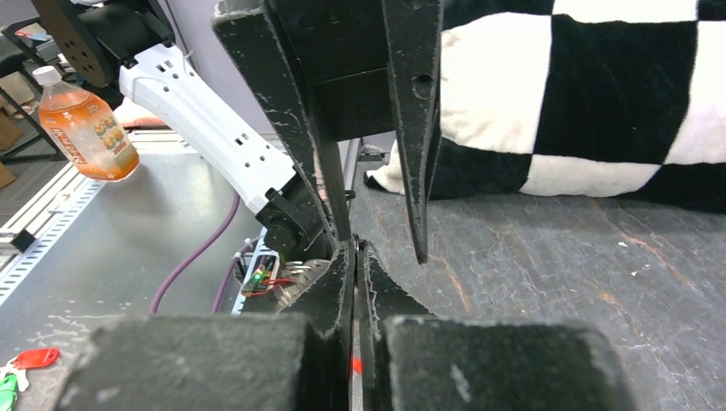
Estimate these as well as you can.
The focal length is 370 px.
**Question:** Give your best guess for how wide the orange drink bottle is. (Unit: centimetres)
**Answer:** approximately 10.3 cm

**Question:** For the black-and-white checked cushion and the orange drink bottle, which is farther from the camera?
**Answer:** the orange drink bottle

**Question:** how far is it the black-and-white checked cushion seen at x=599, y=94 to the orange drink bottle seen at x=81, y=128
(Unit: centimetres)
**Answer:** approximately 74.3 cm

